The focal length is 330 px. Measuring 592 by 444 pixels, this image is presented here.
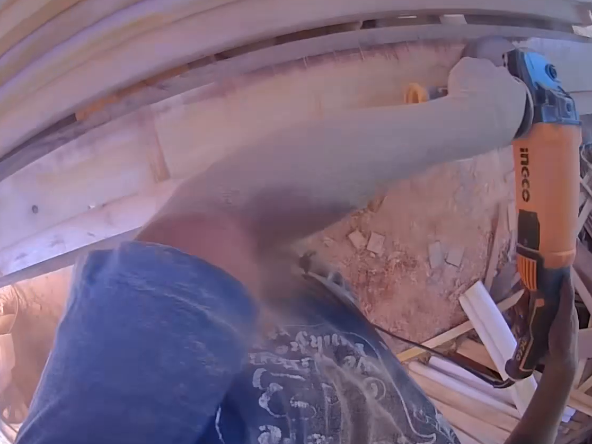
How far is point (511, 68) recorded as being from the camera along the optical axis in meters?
0.303

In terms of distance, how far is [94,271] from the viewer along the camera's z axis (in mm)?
146

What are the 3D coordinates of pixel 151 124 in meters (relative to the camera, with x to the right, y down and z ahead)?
(-0.171, -0.120, 0.352)

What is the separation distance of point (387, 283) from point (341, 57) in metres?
1.211

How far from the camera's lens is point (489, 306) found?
1342 millimetres

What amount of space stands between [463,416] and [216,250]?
71.61 inches

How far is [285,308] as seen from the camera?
1.086ft

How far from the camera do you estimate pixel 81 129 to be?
406mm

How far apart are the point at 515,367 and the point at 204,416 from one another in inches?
18.08

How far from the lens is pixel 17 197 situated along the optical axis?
1.120ft

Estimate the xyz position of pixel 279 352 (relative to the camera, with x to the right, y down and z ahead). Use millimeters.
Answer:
(-12, 100, 237)

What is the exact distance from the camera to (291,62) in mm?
355

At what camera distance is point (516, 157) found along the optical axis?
329 millimetres

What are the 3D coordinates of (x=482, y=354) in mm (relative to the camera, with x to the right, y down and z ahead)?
(965, 654, 1362)

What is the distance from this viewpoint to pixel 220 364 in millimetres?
139
